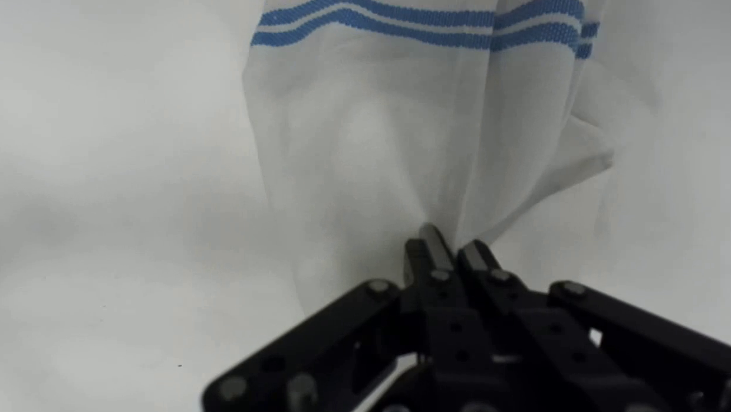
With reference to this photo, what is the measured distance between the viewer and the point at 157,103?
29.2 centimetres

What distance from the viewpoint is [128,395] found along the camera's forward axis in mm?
357

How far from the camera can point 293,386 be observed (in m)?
0.09

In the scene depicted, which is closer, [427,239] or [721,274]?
[427,239]

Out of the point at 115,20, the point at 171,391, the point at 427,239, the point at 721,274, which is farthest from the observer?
the point at 171,391

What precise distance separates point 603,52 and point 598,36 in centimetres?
1.1

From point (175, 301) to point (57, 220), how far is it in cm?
10.3

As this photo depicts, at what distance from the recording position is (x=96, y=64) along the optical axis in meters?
0.28

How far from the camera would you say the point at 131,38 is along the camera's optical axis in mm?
280

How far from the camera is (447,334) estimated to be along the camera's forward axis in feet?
0.31

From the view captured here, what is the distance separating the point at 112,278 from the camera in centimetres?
33.0

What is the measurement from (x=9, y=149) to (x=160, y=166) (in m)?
0.10

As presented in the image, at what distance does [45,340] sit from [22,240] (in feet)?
0.28

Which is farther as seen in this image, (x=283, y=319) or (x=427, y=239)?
(x=283, y=319)

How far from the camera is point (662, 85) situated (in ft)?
0.92

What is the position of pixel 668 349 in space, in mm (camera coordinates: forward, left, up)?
(100, -70, -33)

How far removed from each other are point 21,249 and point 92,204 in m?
0.07

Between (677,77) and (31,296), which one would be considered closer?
(677,77)

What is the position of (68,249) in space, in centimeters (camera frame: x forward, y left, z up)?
(32.4, 22.3, -3.3)

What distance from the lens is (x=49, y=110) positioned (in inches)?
11.59

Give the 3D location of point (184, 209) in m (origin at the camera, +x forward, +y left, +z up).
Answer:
(0.313, 0.131, -0.003)

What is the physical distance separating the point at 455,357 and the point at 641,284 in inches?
11.65

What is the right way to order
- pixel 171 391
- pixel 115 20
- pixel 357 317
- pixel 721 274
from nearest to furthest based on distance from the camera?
pixel 357 317
pixel 115 20
pixel 721 274
pixel 171 391
